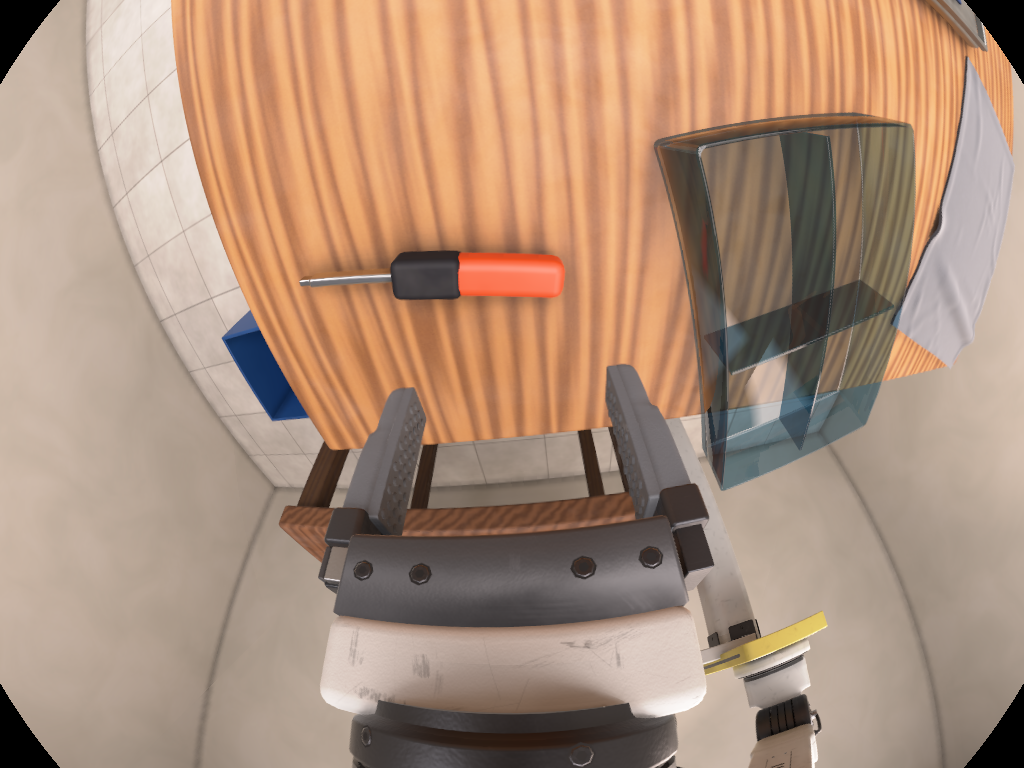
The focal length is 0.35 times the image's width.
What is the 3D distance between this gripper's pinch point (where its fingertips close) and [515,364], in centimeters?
17.8

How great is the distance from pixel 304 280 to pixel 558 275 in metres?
0.189

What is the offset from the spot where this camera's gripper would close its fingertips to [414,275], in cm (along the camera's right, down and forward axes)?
(-6.5, -7.6, 9.5)

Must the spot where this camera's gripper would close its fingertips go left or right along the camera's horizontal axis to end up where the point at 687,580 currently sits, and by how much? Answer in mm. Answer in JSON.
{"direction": "right", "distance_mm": 40}

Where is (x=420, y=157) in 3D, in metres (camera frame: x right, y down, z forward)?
(-0.060, -0.150, 0.198)

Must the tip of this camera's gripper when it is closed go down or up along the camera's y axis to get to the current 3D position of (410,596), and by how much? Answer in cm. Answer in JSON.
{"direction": "down", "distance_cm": 3.7}

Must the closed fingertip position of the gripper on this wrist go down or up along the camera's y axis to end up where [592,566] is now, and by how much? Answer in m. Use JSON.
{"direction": "down", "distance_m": 0.030}

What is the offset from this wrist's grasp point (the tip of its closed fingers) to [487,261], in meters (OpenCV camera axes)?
(-0.016, -0.084, 0.096)

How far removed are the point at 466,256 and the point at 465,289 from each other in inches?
0.90

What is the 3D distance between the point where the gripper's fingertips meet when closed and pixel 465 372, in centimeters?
18.7

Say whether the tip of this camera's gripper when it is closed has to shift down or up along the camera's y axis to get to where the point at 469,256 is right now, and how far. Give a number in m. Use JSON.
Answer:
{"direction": "up", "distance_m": 0.090}

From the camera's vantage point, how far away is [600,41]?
0.479ft

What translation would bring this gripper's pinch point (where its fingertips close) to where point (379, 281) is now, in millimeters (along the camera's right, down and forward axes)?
(-94, -76, 105)

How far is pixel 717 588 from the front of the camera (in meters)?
0.543

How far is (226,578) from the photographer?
1.226 metres

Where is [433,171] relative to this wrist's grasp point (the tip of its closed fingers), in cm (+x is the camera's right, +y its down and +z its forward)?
(-5.2, -14.5, 7.5)

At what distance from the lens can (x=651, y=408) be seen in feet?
0.335

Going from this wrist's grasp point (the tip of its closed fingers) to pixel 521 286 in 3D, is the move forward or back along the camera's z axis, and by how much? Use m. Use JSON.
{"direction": "forward", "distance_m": 0.104}

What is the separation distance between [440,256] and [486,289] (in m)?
0.039

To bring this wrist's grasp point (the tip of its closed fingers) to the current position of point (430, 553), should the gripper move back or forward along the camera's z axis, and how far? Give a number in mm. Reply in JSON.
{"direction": "back", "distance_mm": 65}
